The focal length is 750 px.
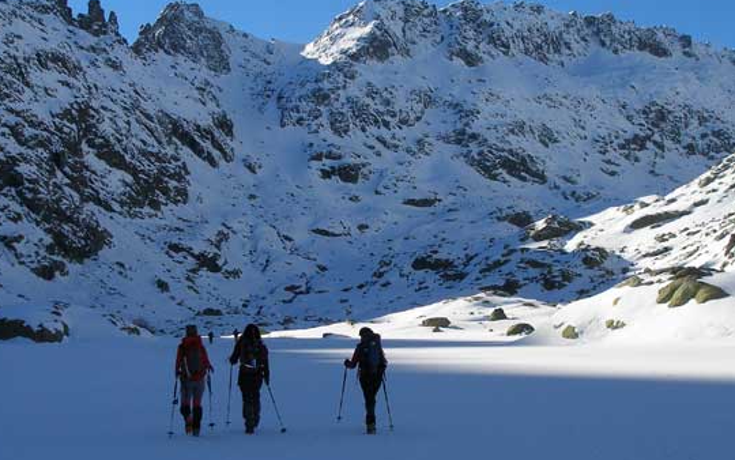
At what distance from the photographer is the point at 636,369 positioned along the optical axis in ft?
65.7

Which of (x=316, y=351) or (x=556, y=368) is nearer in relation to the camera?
(x=556, y=368)

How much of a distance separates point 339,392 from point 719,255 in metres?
46.7

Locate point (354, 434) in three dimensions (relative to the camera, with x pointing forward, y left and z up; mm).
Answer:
(11417, 197, -3102)

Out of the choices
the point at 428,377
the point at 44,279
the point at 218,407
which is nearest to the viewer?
the point at 218,407

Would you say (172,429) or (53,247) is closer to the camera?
(172,429)

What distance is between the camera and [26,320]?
134 feet

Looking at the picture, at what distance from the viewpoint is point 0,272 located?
2620 inches

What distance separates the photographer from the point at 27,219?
76274 mm

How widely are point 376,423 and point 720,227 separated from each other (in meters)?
67.5

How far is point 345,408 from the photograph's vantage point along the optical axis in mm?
14903

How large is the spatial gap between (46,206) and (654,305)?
64.5 metres

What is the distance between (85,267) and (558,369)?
215 ft

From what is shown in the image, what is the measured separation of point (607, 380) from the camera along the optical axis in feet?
57.9

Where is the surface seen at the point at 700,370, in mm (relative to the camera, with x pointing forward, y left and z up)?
(18811, -8200, -3474)

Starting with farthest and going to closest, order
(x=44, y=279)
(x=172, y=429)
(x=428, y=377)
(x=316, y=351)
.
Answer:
1. (x=44, y=279)
2. (x=316, y=351)
3. (x=428, y=377)
4. (x=172, y=429)

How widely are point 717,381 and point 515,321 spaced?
125 feet

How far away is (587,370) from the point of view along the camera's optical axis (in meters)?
20.5

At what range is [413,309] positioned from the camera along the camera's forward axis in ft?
243

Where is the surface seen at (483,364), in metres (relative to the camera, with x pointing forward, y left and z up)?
(24.73, -3.79, -4.38)

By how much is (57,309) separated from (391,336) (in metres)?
21.5

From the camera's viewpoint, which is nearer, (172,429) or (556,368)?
(172,429)

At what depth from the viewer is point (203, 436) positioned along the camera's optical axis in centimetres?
1176
